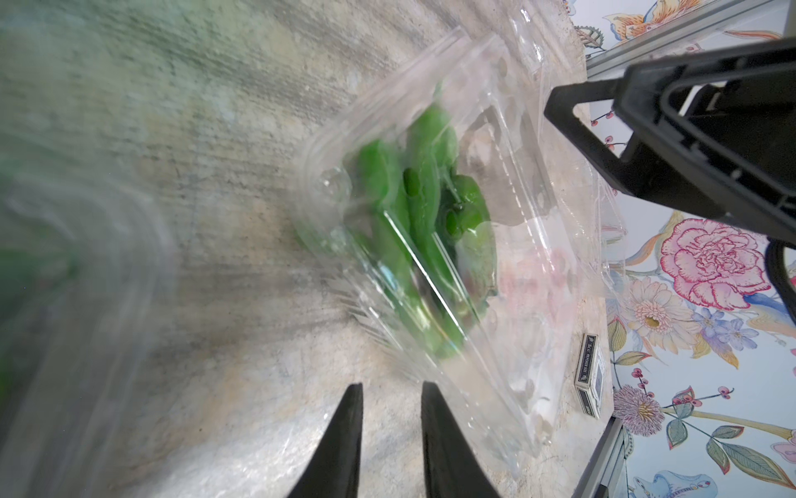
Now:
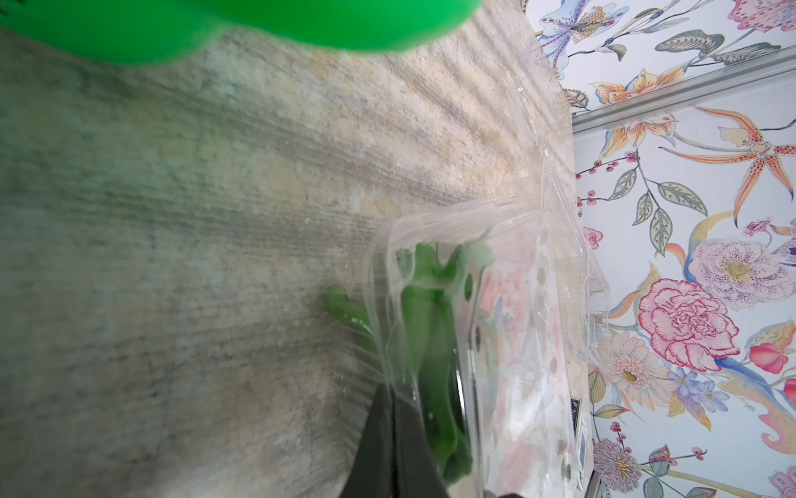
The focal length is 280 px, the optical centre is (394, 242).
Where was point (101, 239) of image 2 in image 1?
[130, 55]
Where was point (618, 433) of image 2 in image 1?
[640, 379]
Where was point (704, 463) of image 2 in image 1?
[731, 401]
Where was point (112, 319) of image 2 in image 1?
[144, 124]
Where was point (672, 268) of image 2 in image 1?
hidden
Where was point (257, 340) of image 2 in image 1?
[267, 180]
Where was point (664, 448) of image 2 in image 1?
[688, 390]
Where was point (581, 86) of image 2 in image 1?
[594, 22]
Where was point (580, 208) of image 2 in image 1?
hidden
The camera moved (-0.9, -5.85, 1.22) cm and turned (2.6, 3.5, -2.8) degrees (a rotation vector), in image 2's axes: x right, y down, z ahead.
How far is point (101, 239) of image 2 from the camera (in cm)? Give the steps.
Same point in image 1: (130, 55)
Lens distortion: small, but non-square pixels can throw off triangulation
Depth by eye ~ 7.9 cm
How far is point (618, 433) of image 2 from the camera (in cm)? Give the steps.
Same point in image 1: (640, 379)
Lens distortion: small, but non-square pixels can throw off triangulation
Depth by eye ~ 59.0 cm
